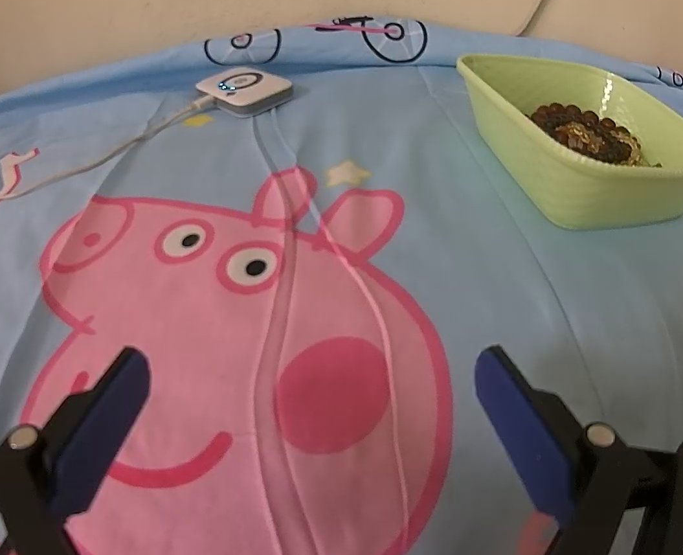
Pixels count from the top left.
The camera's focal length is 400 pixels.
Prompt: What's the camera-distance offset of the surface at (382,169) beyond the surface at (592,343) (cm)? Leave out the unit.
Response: 8.8

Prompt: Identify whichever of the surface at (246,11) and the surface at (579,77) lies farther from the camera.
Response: surface at (246,11)

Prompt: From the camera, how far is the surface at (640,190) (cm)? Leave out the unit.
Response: 16.4

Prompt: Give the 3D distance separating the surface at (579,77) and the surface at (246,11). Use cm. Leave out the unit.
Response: 33.7

